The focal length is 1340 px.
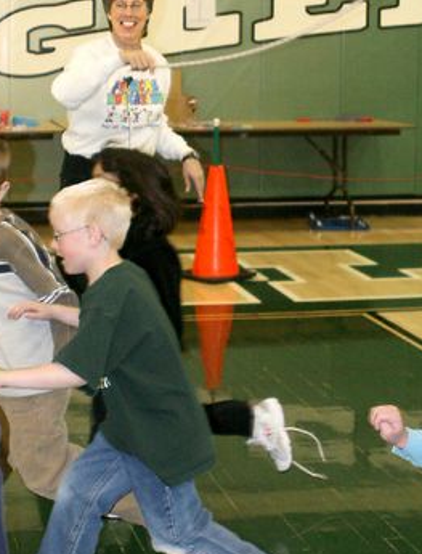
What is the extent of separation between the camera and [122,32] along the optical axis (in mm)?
6610

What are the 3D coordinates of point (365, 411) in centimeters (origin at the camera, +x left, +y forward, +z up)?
(-81, 710, -71)

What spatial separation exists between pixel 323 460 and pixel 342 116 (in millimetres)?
8478

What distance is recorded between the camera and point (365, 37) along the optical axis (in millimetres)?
14353

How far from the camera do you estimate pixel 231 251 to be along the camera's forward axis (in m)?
10.8

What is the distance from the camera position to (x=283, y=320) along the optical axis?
30.3ft

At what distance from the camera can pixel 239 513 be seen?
562 cm

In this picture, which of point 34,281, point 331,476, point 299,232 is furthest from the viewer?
point 299,232

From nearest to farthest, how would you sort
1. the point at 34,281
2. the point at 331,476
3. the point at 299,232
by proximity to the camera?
the point at 34,281, the point at 331,476, the point at 299,232

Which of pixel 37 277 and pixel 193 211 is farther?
pixel 193 211

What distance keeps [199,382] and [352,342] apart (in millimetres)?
1409

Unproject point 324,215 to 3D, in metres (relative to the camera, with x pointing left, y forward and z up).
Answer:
(-1.18, 13.95, 0.63)

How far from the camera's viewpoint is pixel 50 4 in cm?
1348

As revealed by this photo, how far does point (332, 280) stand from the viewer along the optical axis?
10.8 m

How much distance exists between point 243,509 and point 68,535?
59.8 inches

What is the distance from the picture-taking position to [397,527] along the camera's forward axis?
5.49m

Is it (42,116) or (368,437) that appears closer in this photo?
(368,437)

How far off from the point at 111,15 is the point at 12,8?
23.1 ft

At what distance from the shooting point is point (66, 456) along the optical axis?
205 inches

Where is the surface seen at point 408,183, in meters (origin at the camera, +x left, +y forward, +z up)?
(-2.14, 14.64, 1.01)

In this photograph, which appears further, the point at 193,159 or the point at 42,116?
the point at 42,116

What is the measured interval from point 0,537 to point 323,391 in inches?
156

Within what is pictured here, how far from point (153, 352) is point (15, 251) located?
0.98 metres
